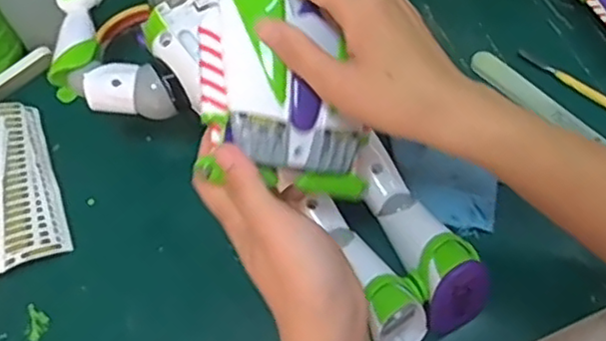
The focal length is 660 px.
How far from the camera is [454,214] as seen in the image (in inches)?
17.63

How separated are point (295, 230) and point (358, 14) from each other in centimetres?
11.0

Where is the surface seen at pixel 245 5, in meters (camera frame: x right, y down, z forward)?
(-0.030, -0.087, 0.351)

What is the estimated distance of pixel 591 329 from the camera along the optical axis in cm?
51.2

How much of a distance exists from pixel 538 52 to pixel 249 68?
0.899 feet

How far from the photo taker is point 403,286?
0.385 meters

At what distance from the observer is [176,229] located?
1.540 ft

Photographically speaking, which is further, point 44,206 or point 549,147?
point 44,206

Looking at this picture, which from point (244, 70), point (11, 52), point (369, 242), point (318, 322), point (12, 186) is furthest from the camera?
point (11, 52)

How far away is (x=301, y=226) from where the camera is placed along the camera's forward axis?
1.040 feet

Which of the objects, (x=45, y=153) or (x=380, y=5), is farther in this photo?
(x=45, y=153)

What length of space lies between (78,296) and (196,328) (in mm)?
81

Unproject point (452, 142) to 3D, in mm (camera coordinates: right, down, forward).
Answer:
(76, -14, 327)

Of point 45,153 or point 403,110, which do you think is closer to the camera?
point 403,110

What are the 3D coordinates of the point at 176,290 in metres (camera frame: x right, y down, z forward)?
(-0.082, 0.079, 0.450)

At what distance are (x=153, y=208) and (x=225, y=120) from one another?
0.510 feet

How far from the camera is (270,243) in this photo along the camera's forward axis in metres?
0.313

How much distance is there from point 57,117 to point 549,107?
369mm

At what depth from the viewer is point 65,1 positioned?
45.7 cm

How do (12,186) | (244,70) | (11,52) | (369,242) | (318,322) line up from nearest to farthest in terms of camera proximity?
(318,322) < (244,70) < (369,242) < (12,186) < (11,52)

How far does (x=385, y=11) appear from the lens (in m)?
0.319

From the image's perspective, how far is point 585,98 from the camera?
48.5 centimetres
